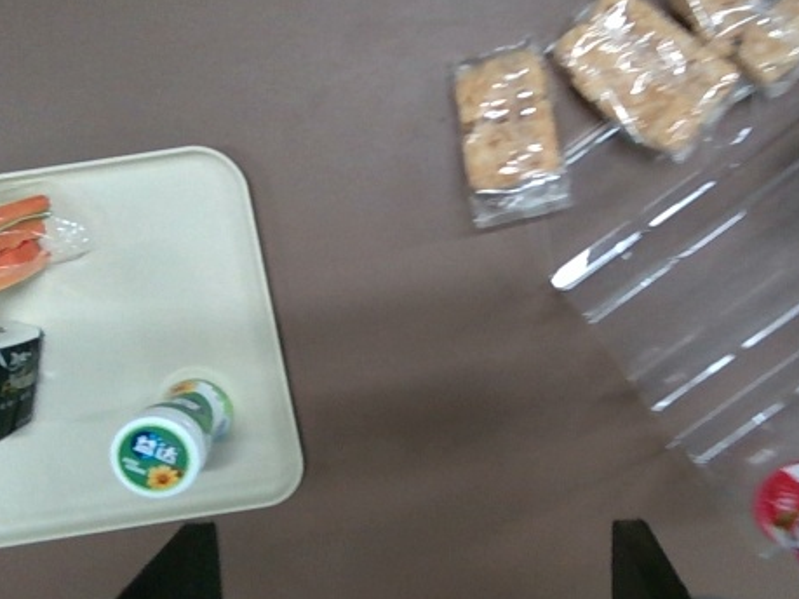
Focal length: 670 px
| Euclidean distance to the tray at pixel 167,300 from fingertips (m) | 0.38 |
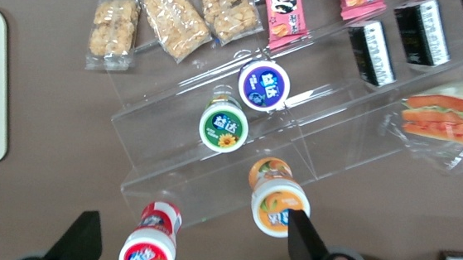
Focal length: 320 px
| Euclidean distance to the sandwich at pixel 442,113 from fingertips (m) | 0.29 |
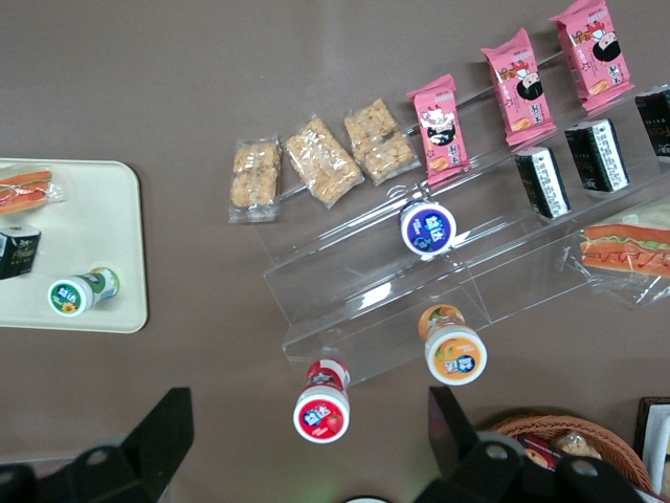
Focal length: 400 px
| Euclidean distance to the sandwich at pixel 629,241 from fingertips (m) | 0.36 |
